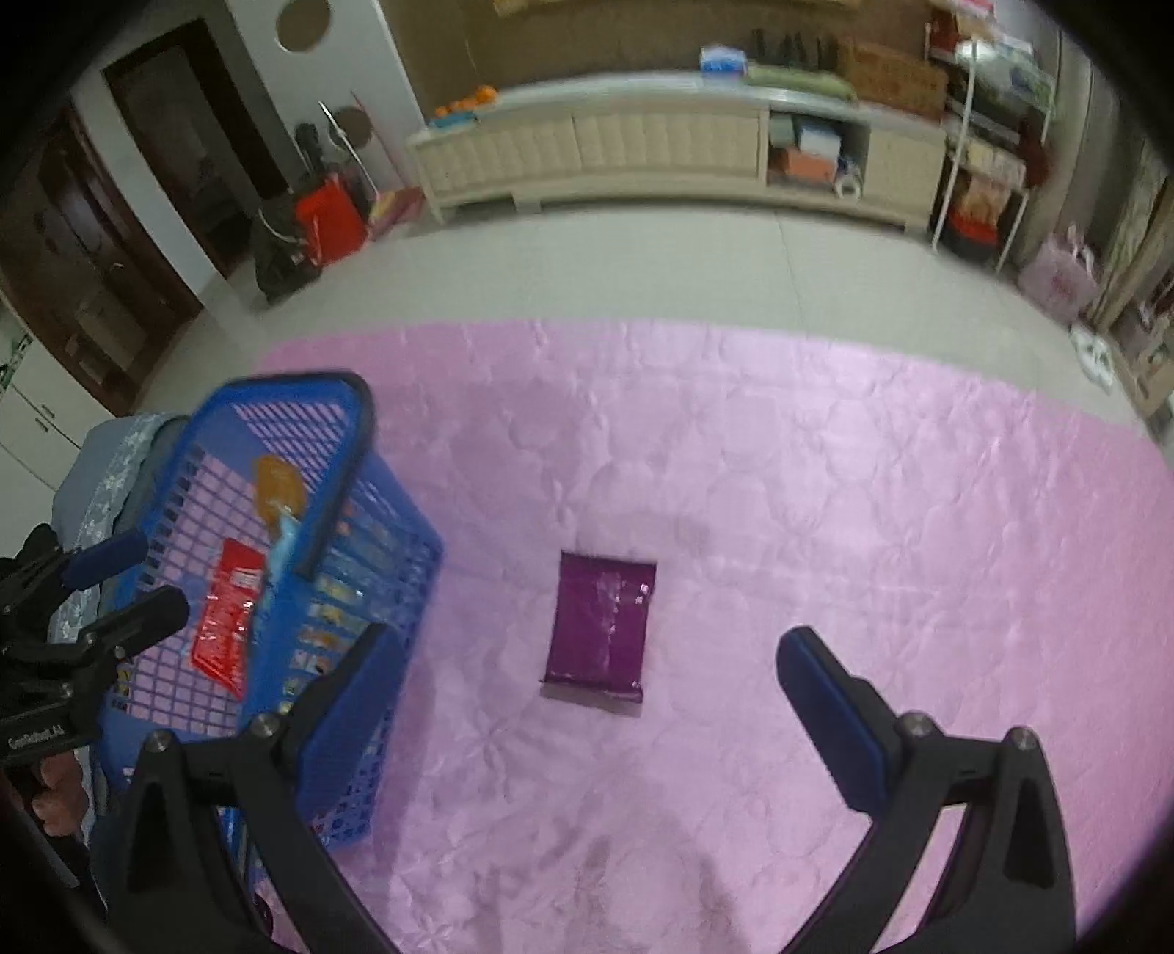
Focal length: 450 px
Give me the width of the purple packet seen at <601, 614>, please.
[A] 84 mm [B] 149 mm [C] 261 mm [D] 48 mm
D

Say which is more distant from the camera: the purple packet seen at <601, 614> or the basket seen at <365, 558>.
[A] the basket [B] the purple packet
B

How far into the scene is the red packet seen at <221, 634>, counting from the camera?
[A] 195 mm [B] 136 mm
A

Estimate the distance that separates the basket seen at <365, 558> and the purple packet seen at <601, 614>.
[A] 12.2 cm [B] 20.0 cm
A

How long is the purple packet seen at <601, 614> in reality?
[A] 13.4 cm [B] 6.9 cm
B

